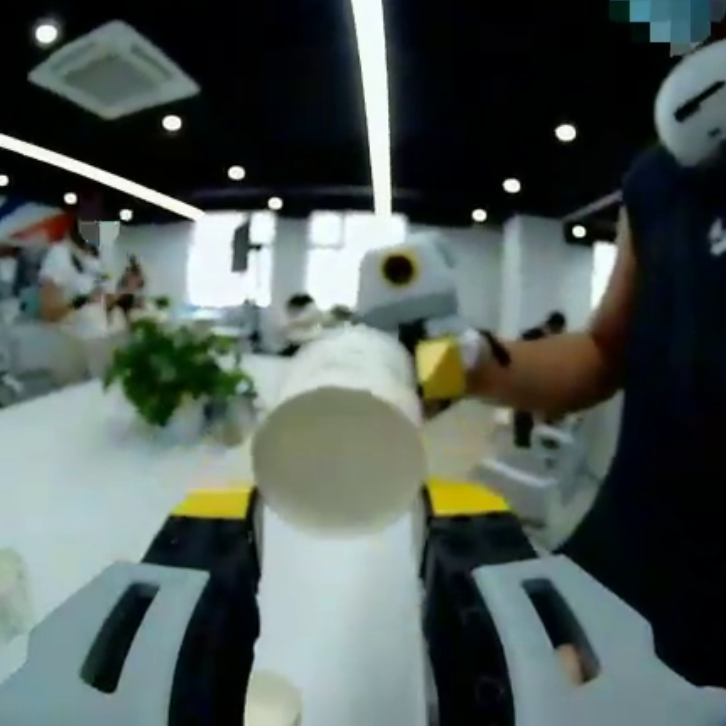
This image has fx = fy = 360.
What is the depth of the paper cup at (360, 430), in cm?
10.9
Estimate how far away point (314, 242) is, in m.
5.832
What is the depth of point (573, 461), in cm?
131.3
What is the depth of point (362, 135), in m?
3.492
